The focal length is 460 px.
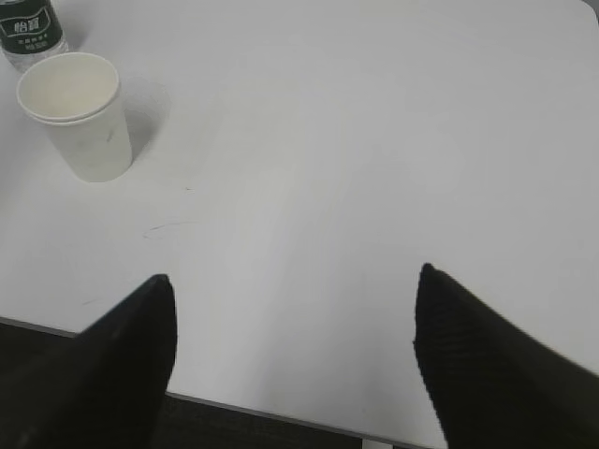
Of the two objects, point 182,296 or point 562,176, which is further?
point 562,176

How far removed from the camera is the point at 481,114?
0.493m

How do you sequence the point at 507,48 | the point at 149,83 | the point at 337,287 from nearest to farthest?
the point at 337,287 → the point at 149,83 → the point at 507,48

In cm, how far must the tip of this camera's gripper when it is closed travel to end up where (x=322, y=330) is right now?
23.5

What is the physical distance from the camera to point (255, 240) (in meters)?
0.386

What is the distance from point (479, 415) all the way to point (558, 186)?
420 millimetres

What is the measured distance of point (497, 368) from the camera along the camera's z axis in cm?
7.9

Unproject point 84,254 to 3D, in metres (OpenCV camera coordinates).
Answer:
(-0.172, 0.038, 0.367)

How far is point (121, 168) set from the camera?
1.333ft

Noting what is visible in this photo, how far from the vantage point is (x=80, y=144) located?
362mm

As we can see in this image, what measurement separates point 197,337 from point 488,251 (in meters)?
0.250

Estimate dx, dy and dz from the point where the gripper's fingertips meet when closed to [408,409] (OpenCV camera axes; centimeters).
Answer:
(7.5, 11.4, 19.8)

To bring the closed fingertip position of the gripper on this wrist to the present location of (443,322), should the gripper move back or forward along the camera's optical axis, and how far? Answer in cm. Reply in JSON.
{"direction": "back", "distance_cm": 1.9}

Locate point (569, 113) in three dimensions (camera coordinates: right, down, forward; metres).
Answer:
(0.292, -0.102, 0.505)

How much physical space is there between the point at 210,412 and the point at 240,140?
24.4 cm

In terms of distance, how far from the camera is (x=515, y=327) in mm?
90

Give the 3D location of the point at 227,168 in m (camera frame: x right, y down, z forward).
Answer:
(-0.069, -0.036, 0.427)

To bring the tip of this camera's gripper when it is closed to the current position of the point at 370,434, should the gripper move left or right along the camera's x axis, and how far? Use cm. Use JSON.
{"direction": "right", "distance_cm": 4.7}

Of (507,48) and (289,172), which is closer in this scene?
(289,172)

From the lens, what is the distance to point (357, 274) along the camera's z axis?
0.375 meters

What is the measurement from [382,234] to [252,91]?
21.2cm

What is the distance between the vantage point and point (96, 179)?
40.3 centimetres

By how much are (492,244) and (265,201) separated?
0.202 m

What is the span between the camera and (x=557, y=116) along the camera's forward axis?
500 mm

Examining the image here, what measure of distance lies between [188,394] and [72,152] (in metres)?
0.210

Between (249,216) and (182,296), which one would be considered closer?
(182,296)

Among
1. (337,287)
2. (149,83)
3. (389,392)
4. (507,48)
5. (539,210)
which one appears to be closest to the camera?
(389,392)
